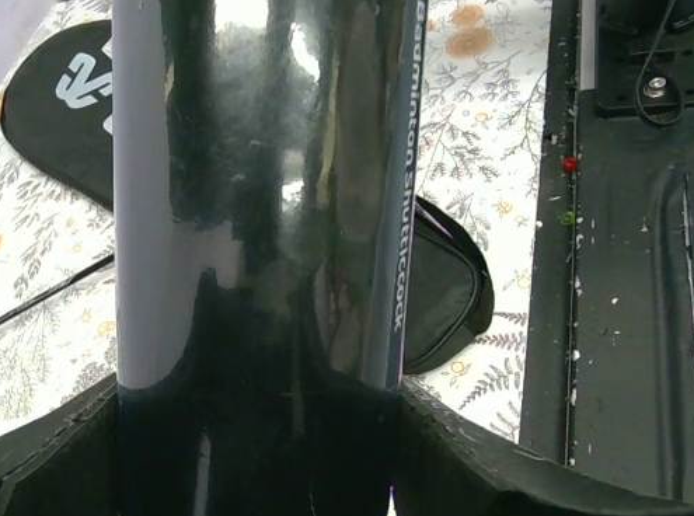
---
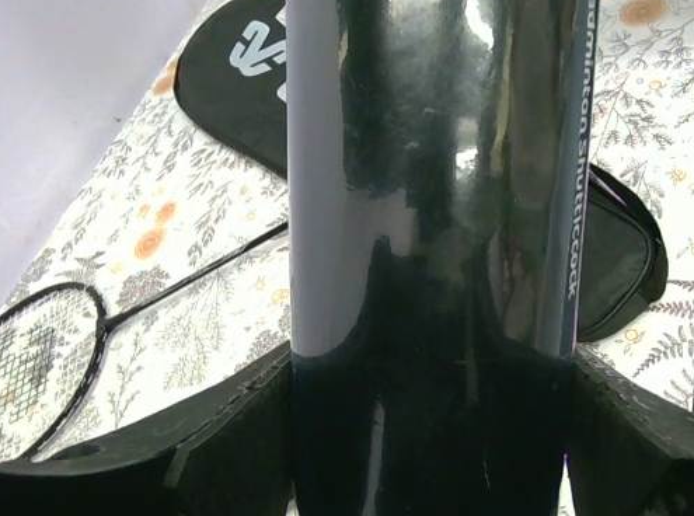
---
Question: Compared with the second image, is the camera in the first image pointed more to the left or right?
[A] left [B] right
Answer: B

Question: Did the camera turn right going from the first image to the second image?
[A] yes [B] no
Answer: B

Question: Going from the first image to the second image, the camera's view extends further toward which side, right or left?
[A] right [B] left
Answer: B

